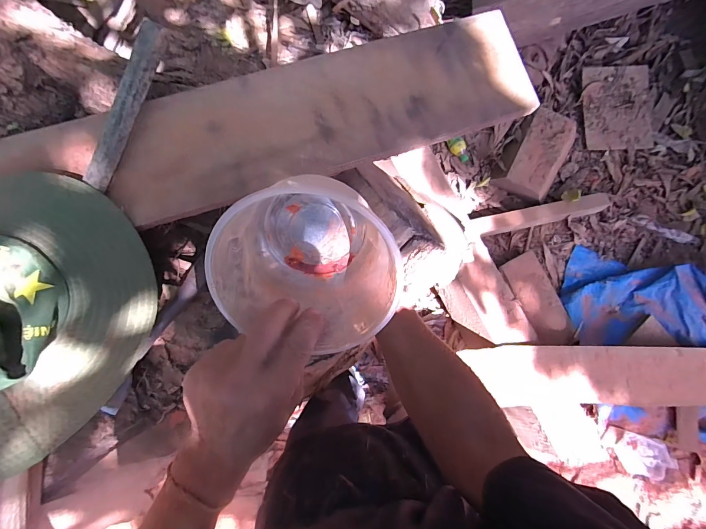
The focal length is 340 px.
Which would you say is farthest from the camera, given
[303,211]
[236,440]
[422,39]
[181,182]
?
[422,39]

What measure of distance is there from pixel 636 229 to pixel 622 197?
0.484 feet

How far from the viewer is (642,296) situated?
4.267 feet

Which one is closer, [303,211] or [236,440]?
[236,440]

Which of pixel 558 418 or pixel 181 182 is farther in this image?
pixel 558 418

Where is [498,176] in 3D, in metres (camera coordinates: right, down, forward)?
(0.585, -0.353, 1.387)

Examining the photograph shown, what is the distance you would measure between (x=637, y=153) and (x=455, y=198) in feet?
2.727

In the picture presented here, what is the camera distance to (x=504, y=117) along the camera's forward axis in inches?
20.23

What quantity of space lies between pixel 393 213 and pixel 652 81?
5.729 ft

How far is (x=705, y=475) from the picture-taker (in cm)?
123.4

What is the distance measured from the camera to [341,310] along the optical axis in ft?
0.973

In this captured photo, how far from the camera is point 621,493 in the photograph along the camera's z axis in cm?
121.1

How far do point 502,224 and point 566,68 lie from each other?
76.9 cm

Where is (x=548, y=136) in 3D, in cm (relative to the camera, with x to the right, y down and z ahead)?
(77.0, -50.1, 136.4)

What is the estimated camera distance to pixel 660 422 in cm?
123.5

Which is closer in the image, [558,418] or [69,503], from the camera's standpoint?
[69,503]

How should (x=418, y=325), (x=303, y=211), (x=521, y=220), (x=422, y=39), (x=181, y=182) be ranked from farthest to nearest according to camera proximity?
(x=521, y=220)
(x=422, y=39)
(x=181, y=182)
(x=418, y=325)
(x=303, y=211)

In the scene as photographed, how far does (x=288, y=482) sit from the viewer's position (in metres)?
0.472

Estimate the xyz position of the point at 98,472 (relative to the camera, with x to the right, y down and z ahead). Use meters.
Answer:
(-0.319, 0.262, 0.419)

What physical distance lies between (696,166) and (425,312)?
50.30 inches

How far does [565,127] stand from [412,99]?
1.174 m

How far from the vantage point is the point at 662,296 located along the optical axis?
1.275 metres

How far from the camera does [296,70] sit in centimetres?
49.8
